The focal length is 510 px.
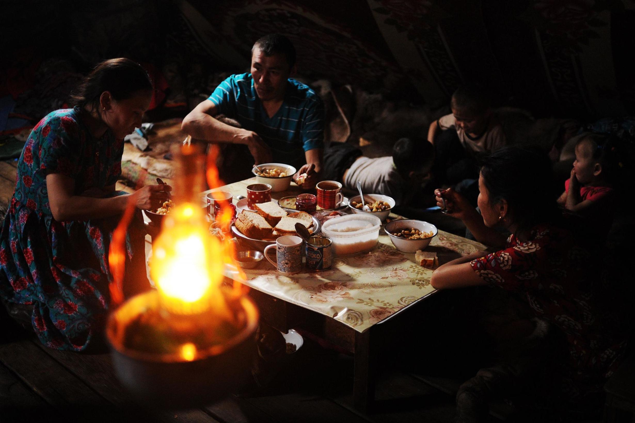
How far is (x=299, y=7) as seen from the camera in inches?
196

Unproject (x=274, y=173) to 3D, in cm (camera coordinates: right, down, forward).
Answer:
(-28, -25, 324)

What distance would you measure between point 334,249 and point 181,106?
5204 mm

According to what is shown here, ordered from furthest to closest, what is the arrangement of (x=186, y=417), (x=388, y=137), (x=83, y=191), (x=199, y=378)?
(x=388, y=137) > (x=83, y=191) > (x=186, y=417) > (x=199, y=378)

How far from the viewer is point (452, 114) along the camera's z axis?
196 inches

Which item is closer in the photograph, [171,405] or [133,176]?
[171,405]

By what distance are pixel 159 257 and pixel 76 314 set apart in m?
1.13

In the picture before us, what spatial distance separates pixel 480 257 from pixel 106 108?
192cm

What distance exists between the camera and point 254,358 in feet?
7.92

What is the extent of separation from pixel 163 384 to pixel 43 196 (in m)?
1.77

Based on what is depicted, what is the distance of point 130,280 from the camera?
2773 millimetres

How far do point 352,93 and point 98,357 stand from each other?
422cm

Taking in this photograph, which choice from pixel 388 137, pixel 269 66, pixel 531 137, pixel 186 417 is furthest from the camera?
pixel 388 137

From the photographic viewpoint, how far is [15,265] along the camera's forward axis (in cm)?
278

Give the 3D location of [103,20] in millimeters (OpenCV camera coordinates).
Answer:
(-2842, -2540, 6711)

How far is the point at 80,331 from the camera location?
8.57 ft

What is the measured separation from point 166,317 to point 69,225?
1616mm

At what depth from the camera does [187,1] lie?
19.3 feet

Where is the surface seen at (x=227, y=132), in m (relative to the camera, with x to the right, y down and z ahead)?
(-0.64, -0.56, 3.60)

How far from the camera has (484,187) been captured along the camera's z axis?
203 cm

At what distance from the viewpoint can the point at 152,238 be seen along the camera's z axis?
2701 mm

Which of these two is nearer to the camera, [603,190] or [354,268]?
[354,268]
